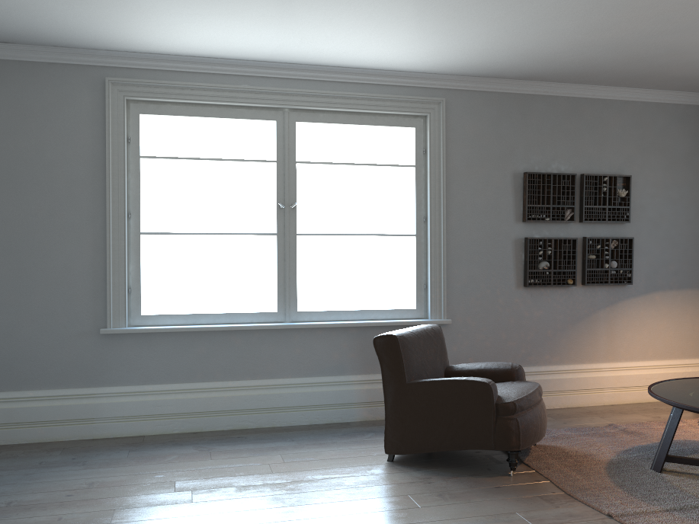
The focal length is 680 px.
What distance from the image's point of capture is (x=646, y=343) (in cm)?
592

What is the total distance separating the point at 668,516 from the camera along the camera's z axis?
3.17 meters

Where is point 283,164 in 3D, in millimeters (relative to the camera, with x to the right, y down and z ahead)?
(-508, -752, 5210)

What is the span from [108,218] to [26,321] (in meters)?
0.90

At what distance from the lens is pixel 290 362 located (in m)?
5.17

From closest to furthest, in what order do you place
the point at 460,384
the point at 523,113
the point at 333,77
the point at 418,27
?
the point at 460,384 → the point at 418,27 → the point at 333,77 → the point at 523,113

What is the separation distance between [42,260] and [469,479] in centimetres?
323

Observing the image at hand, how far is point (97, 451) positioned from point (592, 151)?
4.55 m

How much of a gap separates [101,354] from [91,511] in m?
1.67

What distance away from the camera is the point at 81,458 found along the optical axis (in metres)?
4.29

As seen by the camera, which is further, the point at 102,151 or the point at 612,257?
the point at 612,257

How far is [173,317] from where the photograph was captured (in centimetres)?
501

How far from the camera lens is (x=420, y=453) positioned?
13.2 ft

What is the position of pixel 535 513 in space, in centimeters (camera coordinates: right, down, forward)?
(90, 122, 325)

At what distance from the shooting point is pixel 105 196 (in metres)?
4.87

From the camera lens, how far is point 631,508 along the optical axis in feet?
10.7

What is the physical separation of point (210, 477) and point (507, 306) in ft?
9.39

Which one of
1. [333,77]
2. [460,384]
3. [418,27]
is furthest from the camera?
[333,77]

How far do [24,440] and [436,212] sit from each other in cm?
344

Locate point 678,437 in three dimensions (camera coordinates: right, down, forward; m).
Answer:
(2.23, 1.19, 4.53)

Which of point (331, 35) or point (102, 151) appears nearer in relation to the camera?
point (331, 35)

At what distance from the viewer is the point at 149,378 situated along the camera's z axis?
16.2ft

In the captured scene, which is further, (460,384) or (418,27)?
(418,27)
